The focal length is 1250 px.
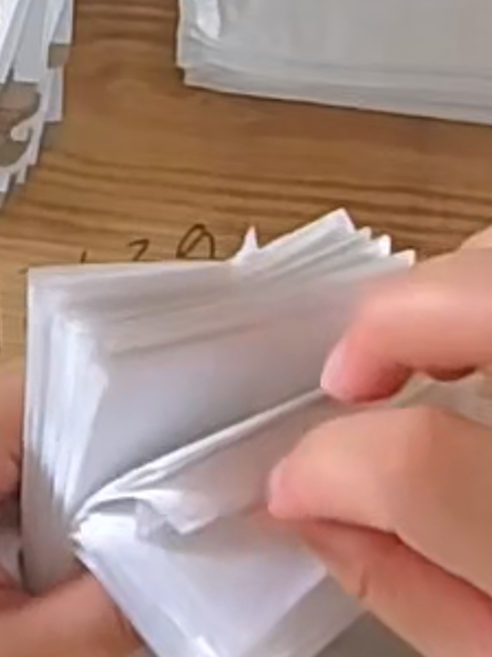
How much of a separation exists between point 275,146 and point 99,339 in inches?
18.95

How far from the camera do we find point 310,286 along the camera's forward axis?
0.804 feet

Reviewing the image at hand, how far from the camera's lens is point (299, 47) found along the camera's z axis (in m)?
0.704

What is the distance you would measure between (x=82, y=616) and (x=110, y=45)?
0.507 metres

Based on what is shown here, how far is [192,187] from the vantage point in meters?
0.686

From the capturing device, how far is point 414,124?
72.5cm

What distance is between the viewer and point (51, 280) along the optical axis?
24.4cm

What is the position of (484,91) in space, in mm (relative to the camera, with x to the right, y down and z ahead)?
(134, -134, 712)

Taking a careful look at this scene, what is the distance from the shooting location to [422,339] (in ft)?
0.681

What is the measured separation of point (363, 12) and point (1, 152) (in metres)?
0.223

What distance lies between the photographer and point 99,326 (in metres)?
0.237

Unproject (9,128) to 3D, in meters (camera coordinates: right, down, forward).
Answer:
(-0.124, -0.104, 0.644)

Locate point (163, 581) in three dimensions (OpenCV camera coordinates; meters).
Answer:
(-0.017, 0.050, 0.255)

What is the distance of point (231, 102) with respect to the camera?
28.18 inches

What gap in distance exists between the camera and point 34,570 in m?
0.283
